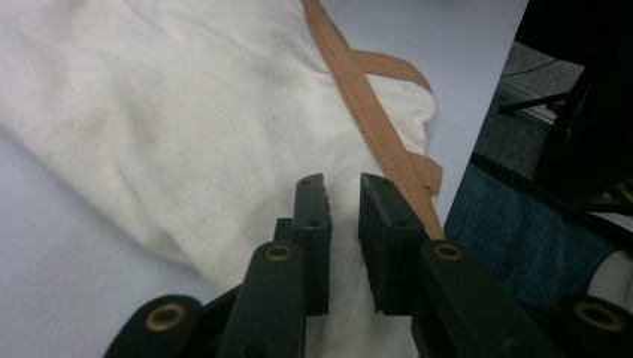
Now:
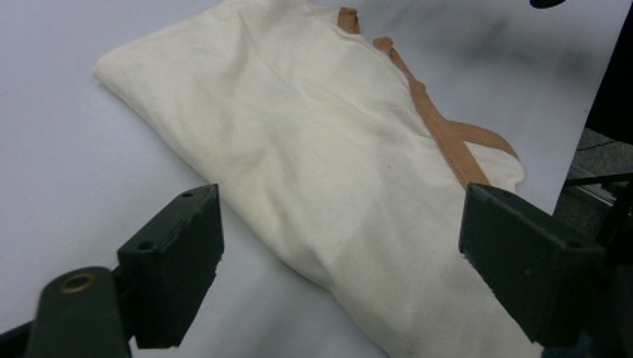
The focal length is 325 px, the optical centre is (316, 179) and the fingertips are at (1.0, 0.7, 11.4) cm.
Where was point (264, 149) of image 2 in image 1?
[107, 109]
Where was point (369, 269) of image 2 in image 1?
[240, 249]
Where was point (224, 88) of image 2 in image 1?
[53, 29]
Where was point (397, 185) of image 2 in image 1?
[284, 140]
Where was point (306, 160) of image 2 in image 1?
[171, 117]
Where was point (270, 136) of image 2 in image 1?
[116, 90]
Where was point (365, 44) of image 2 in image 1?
out of view
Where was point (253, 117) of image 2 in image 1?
[96, 65]
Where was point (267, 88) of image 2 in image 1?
[122, 27]
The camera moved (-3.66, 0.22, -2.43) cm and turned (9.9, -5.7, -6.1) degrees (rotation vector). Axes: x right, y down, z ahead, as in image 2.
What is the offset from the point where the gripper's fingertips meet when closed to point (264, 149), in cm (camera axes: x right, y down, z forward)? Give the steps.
Same point in image 1: (107, 109)
Lens distortion: small
Without the rotation = (107, 109) rotated by (-9.9, 5.7, 6.1) degrees = (160, 150)
Shift in x = 160 − 264 = -104 px
Pixels from centre = 160 − 316 = -156 px
Depth = (focal length × move right − pixels from centre × move ahead) ÷ shift = (325 × (-3.66) − (-156) × (-2.43)) ÷ (-104) = (-1189.5 − 379.08) ÷ (-104) = -1568.58 ÷ (-104) = 15.1 cm
Right of the camera = (x − centre x) × depth ÷ focal length = (264 − 316) × 15.1 ÷ 325 = -2.4 cm
Down from the camera = (y − centre y) × depth ÷ focal length = (149 − 179) × 15.1 ÷ 325 = -1.4 cm
Offset = (right, down, depth) − fingertips = (-2.4, -1.4, 15.1) − (1.0, 0.7, 11.4) = (-3.4, -2.1, 3.7) cm
Between the fingers? no
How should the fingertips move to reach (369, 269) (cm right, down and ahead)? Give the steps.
Same point in image 1: (240, 249)
Lens distortion: small
Without the rotation = (240, 249) rotated by (-9.9, 5.7, 6.1) degrees = (260, 301)
Shift in x = 260 − 369 = -109 px
Pixels from centre = 260 − 316 = -56 px
Depth = (focal length × move right − pixels from centre × move ahead) ÷ shift = (325 × (-3.66) − (-56) × (-2.43)) ÷ (-109) = (-1189.5 − 136.08) ÷ (-109) = -1325.58 ÷ (-109) = 12.2 cm
Right of the camera = (x − centre x) × depth ÷ focal length = (369 − 316) × 12.2 ÷ 325 = 2.0 cm
Down from the camera = (y − centre y) × depth ÷ focal length = (269 − 179) × 12.2 ÷ 325 = 3.4 cm
Offset = (right, down, depth) − fingertips = (2.0, 3.4, 12.2) − (1.0, 0.7, 11.4) = (1.0, 2.7, 0.8) cm
Between the fingers? no
